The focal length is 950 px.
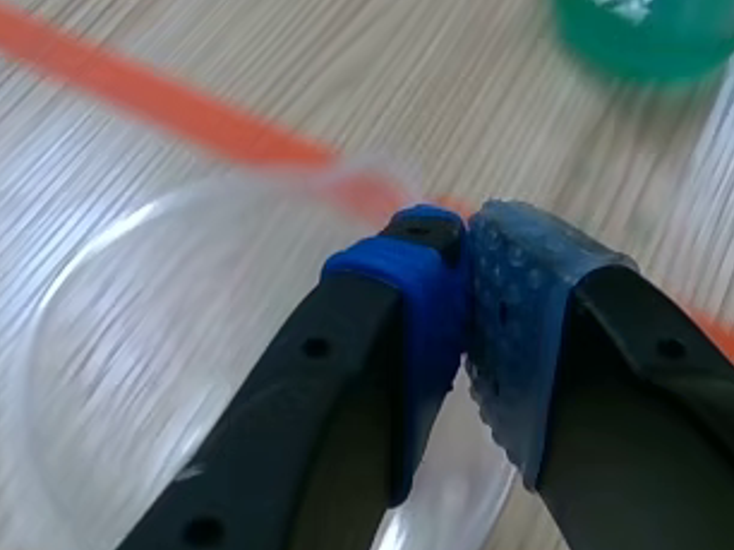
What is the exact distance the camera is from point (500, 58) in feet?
1.100

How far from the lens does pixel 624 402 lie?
0.087m

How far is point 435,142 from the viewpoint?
31.5cm

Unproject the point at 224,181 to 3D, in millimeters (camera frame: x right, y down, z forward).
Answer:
(-46, -30, 305)

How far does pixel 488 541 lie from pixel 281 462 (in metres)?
0.186

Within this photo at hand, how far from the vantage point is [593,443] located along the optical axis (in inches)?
3.72

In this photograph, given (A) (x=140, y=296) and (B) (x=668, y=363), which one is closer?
(B) (x=668, y=363)

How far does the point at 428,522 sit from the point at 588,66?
176 millimetres

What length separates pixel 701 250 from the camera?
0.295 m

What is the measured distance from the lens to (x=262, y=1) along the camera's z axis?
13.68 inches

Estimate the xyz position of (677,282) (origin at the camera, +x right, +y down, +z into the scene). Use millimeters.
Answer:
(96, 2, 289)

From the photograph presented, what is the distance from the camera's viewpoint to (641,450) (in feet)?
0.279

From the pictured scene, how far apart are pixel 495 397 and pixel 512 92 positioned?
226mm

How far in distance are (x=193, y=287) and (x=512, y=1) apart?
166mm

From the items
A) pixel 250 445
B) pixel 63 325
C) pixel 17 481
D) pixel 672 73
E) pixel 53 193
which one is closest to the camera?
pixel 250 445

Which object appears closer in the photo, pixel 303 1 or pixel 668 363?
pixel 668 363

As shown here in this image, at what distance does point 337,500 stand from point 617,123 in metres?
0.265

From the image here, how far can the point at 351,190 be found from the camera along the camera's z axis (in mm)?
304

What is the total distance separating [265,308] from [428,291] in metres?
0.178

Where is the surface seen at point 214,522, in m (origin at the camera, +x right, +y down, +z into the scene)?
(-0.011, 0.018, 0.069)

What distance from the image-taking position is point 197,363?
0.272m

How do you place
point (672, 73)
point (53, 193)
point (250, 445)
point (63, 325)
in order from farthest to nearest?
point (672, 73)
point (53, 193)
point (63, 325)
point (250, 445)

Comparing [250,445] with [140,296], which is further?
[140,296]
